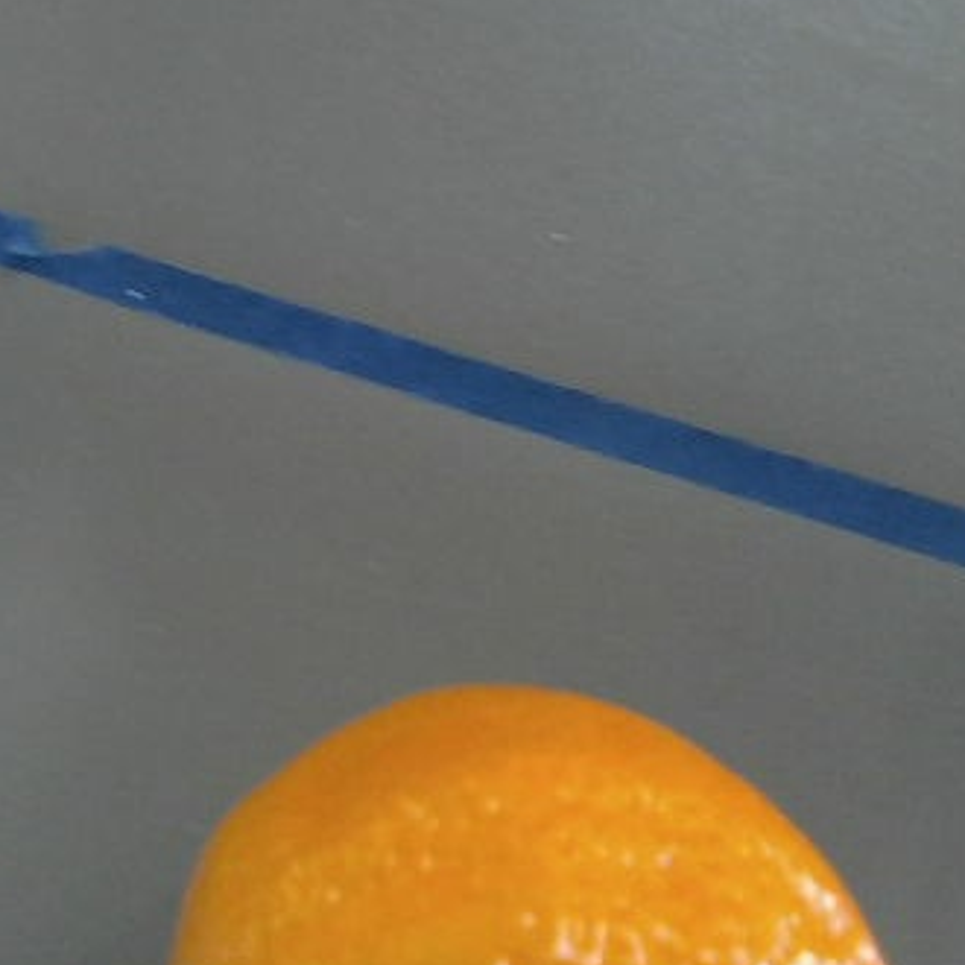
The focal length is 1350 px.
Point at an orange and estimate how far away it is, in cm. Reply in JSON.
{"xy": [492, 843], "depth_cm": 14.0}
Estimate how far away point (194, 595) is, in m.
0.24
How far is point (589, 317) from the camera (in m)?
0.25
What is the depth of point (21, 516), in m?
0.24
